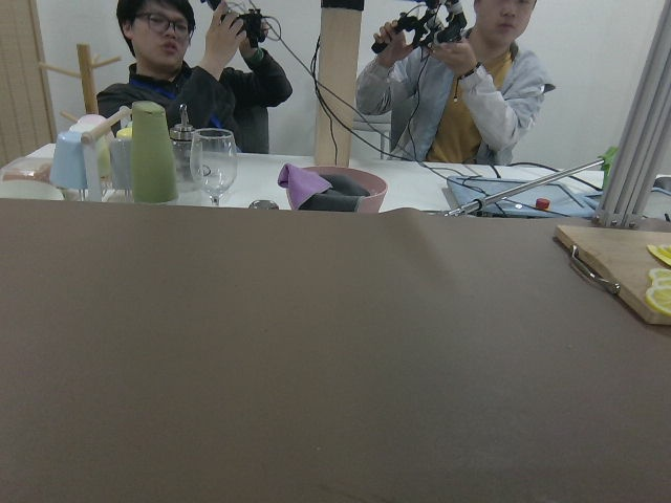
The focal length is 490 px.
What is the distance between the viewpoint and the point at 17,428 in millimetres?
343

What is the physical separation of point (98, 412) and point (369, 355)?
0.743 feet

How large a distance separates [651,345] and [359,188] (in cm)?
53.4

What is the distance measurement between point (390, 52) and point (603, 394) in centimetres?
113.0

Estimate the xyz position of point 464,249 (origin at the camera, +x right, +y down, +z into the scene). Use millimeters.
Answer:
(177, -6, 670)

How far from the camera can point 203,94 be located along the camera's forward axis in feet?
4.073

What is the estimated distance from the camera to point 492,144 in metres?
1.526

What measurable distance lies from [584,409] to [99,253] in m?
0.535

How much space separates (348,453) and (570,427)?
18.3 centimetres

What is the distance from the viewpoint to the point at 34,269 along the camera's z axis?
534mm

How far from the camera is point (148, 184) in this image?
0.762m

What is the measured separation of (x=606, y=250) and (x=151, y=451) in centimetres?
60.9

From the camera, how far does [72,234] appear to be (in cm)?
61.4

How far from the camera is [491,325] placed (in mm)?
509

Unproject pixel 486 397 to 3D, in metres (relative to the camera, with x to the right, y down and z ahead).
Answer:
(0.127, 0.121, 0.412)

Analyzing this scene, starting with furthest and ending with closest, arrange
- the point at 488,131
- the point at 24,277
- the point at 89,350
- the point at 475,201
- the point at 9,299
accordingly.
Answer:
the point at 488,131 → the point at 475,201 → the point at 24,277 → the point at 9,299 → the point at 89,350

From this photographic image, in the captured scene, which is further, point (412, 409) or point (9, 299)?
point (9, 299)

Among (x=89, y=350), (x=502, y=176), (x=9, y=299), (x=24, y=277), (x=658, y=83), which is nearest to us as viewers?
(x=89, y=350)

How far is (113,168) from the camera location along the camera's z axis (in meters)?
0.830

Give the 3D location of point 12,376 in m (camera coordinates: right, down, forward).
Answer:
(-0.258, 0.098, 0.387)

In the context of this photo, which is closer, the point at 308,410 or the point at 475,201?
the point at 308,410

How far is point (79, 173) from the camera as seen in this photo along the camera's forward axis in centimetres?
80.8

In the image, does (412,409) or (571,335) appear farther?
(571,335)
